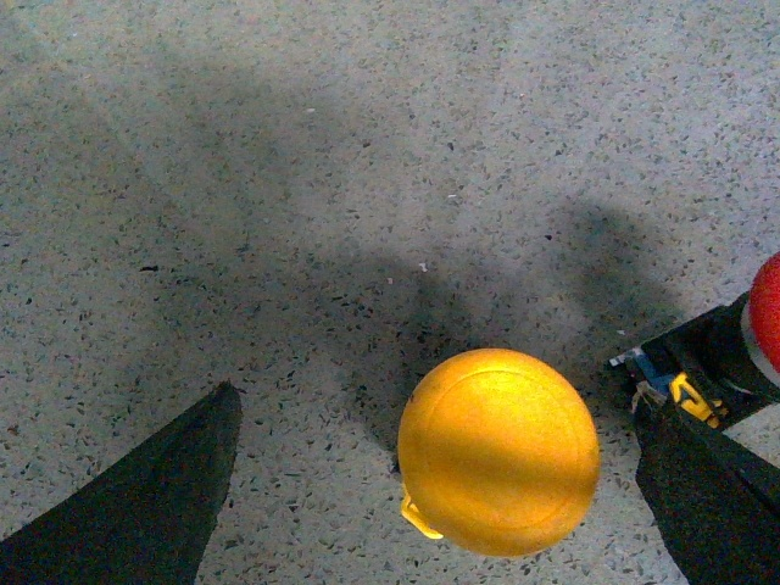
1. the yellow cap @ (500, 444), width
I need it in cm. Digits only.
3.7
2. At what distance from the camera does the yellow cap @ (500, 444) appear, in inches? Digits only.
3.4
